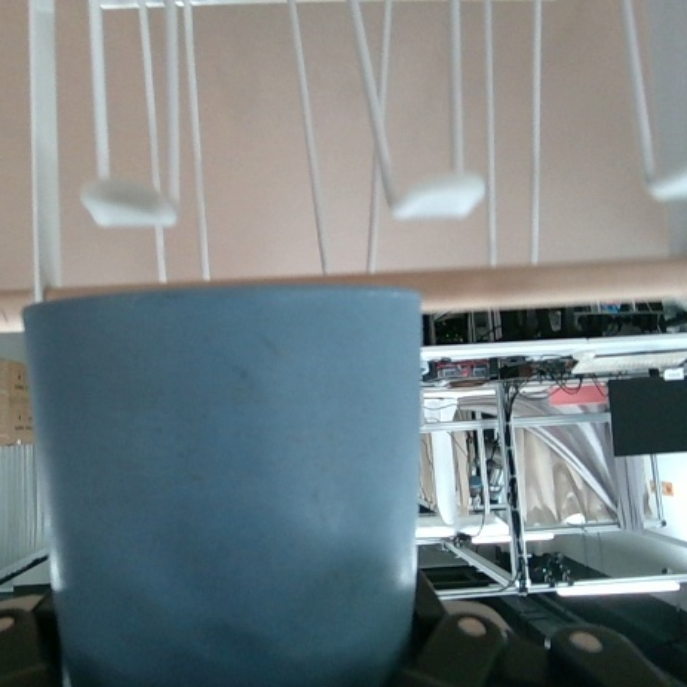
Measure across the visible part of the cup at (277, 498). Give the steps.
Actual span ≈ 6.9 cm
Endpoints: (48, 498), (416, 498)
Span in pixels = 416 − 48 = 368 px
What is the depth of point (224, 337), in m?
0.09
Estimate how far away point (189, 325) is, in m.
0.09
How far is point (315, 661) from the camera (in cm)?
9.8
